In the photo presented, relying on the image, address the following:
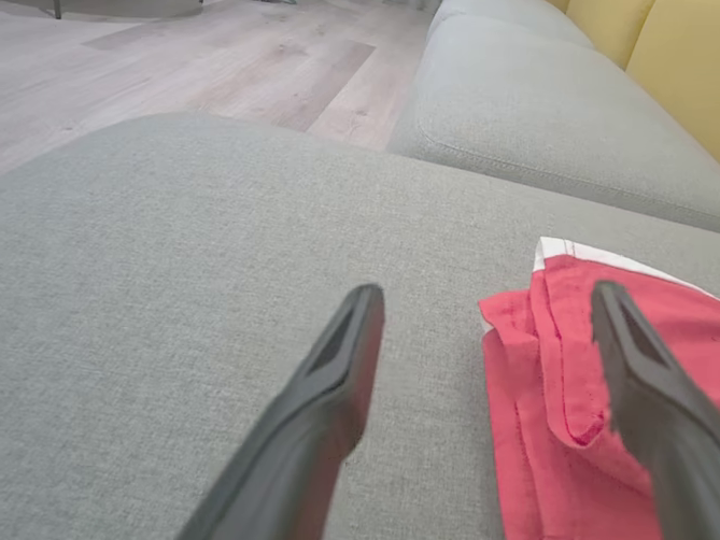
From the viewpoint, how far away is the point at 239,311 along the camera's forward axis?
30.3 centimetres

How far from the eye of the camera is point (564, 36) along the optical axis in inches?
63.32

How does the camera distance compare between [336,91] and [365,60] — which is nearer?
[336,91]

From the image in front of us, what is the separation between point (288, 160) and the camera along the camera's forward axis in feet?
1.538

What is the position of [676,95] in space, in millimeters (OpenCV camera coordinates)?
(761, -430, 1138)

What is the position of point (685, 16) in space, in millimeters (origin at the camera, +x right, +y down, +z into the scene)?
(823, -659, 1184)

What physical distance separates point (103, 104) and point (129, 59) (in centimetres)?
33.6

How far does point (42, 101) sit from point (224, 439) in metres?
1.389

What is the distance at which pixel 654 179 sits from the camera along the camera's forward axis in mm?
677

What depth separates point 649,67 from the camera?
1.334 meters

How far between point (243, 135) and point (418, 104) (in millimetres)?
368

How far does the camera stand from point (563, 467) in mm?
196

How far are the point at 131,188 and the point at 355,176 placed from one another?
0.163 m

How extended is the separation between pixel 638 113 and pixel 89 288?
38.53 inches

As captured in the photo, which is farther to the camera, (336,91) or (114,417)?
(336,91)

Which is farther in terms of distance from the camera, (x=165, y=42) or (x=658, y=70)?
(x=165, y=42)

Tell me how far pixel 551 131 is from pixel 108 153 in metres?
0.553

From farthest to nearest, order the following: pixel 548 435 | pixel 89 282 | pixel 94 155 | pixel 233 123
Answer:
pixel 233 123 > pixel 94 155 > pixel 89 282 > pixel 548 435

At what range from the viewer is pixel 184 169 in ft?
1.426

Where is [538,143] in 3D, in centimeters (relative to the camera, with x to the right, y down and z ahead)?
(24.7, -17.8, 69.9)

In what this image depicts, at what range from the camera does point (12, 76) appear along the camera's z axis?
144.6cm

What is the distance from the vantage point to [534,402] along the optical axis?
0.719 ft

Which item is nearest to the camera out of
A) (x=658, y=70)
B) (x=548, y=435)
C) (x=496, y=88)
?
(x=548, y=435)
